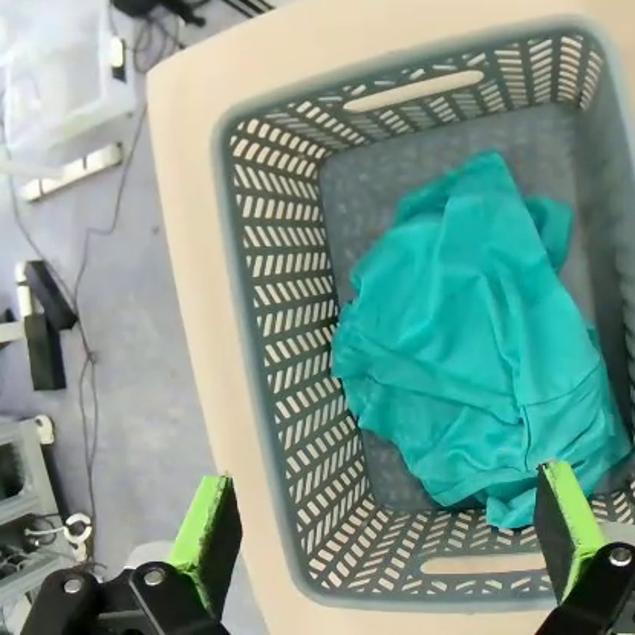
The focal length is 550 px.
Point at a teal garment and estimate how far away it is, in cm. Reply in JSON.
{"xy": [470, 363], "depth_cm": 33.6}
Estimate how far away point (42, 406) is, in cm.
180.7
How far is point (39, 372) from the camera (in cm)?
167.0
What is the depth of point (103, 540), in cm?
176.8
